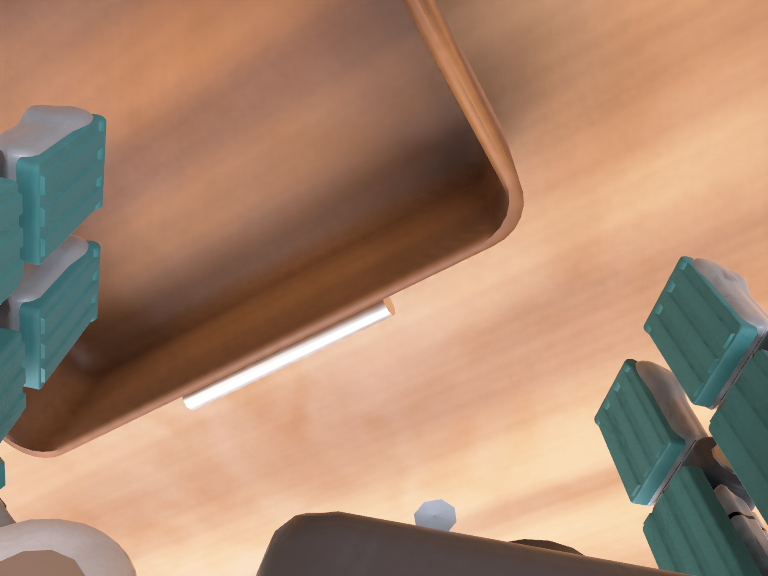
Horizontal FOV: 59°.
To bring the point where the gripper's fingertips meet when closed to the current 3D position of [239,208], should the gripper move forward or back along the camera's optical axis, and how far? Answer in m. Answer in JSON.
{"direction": "forward", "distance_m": 0.024}

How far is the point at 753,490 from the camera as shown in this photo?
110mm

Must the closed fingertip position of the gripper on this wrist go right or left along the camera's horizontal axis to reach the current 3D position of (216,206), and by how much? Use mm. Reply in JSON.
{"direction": "left", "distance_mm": 42}

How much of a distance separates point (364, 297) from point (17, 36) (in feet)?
0.331

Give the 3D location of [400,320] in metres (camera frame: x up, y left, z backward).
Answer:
(-0.009, -0.005, -0.193)

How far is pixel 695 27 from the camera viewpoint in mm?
151

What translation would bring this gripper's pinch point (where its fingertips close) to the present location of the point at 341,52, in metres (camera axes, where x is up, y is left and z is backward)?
(0.052, 0.009, -0.003)

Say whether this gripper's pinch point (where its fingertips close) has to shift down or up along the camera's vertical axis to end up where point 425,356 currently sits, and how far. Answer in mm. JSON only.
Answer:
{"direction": "down", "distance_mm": 21}

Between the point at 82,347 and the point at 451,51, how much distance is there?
0.141 metres

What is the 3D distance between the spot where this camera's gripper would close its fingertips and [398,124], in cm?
4.0

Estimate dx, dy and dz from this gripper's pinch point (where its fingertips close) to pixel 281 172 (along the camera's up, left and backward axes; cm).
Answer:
(2.8, 2.5, -1.8)

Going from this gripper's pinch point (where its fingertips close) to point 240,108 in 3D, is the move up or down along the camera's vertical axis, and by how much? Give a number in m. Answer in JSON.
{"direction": "up", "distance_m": 0.042}

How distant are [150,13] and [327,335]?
83 millimetres

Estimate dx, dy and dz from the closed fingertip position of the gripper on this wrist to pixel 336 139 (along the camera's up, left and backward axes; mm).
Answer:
(35, 11, -13)

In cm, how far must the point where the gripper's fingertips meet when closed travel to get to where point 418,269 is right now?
1.4

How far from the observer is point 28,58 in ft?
0.518

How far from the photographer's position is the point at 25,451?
17.0 cm

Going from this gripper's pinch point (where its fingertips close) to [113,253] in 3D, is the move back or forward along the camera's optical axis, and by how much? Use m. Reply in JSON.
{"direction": "forward", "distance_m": 0.033}

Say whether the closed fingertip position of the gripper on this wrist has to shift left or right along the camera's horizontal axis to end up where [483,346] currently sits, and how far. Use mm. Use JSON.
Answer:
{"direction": "right", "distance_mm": 30}

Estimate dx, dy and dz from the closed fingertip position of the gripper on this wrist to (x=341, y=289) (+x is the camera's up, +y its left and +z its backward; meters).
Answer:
(-0.001, 0.009, -0.001)
